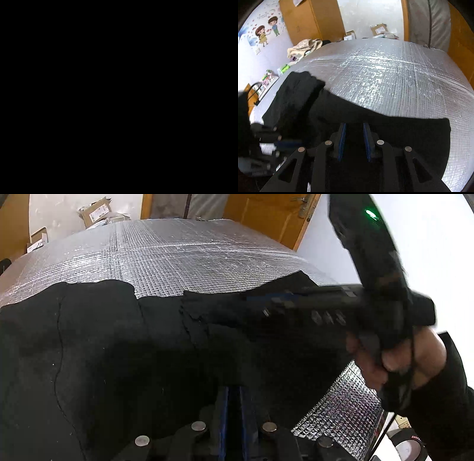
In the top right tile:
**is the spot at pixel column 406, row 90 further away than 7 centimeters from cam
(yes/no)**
yes

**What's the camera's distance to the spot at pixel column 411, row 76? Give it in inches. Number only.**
7.2

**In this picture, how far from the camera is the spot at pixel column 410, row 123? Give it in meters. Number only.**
0.119

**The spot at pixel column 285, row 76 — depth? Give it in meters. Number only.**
0.377

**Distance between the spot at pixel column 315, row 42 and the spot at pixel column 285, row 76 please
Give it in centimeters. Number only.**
61.9

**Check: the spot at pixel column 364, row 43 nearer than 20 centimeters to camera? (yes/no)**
no

